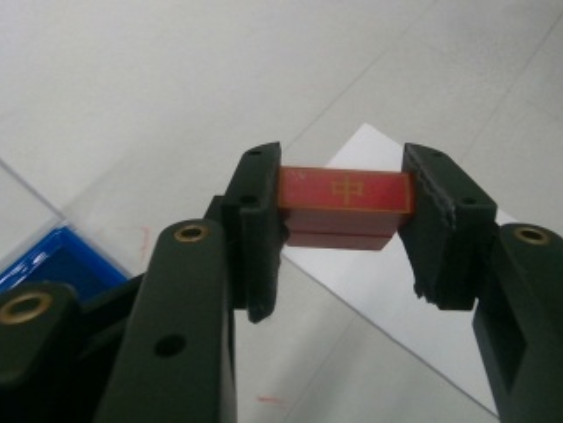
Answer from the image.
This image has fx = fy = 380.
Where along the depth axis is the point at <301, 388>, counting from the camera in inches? 6.9
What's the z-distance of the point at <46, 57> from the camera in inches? 10.7
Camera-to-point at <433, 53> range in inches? 11.2
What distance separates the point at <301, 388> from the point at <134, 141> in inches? 6.7
